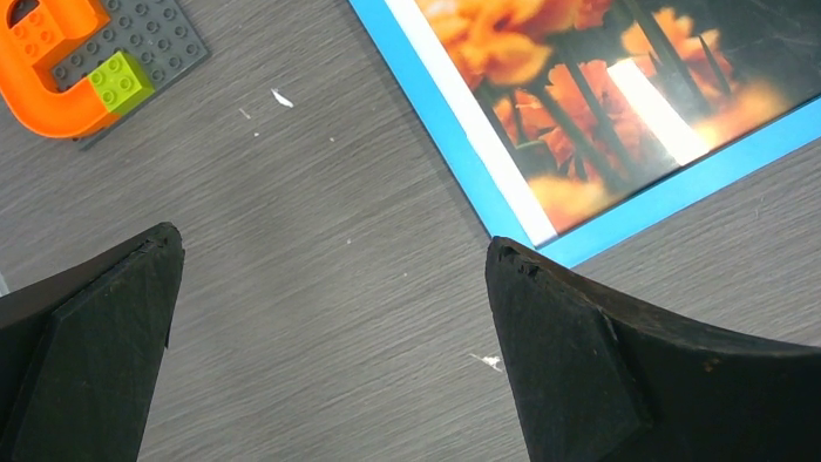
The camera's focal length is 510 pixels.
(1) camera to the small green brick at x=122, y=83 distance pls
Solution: ~35.2 centimetres
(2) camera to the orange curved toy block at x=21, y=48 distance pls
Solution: ~36.5 centimetres
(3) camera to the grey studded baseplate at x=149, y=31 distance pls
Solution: ~36.6 centimetres
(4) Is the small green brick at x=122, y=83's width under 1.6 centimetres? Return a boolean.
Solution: false
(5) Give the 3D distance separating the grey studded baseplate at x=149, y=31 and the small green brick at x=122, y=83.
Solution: ~4.5 centimetres
